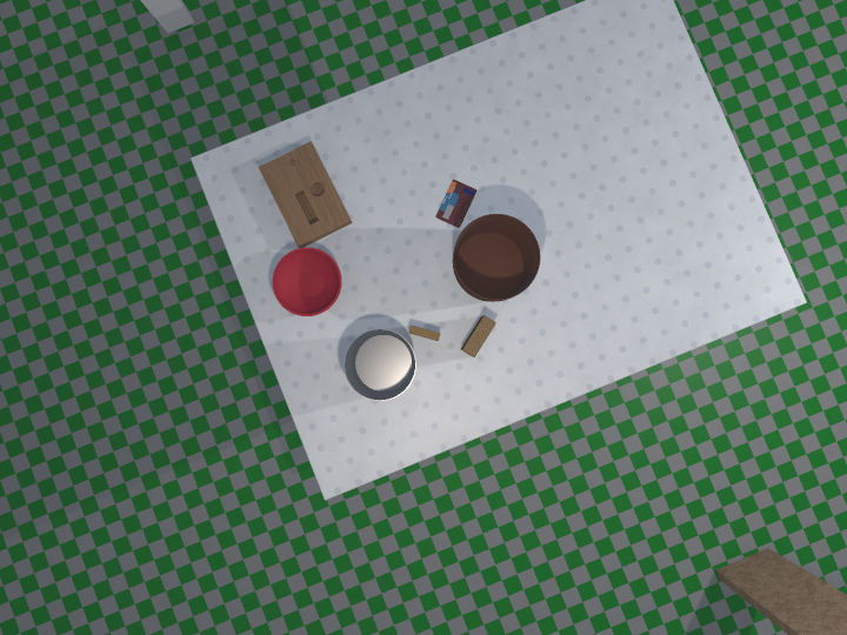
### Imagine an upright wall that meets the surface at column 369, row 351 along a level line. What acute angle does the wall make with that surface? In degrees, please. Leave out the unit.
90

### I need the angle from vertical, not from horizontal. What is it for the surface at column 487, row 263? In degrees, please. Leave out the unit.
90

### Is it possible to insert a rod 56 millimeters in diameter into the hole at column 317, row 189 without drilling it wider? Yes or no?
no

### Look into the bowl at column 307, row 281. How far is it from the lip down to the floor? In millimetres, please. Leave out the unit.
36

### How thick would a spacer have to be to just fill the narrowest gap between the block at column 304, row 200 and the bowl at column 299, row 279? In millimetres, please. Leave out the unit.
10

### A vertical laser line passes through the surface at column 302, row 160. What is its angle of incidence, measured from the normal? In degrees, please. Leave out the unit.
0

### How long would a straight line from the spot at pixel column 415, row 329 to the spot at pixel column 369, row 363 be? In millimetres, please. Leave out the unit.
119

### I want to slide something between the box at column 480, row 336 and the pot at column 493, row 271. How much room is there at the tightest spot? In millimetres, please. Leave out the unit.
26

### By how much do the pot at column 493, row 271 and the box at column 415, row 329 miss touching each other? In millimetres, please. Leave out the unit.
91

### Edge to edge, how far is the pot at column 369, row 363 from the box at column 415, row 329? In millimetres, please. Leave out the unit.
15

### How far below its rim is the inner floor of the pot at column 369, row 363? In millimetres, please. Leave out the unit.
85

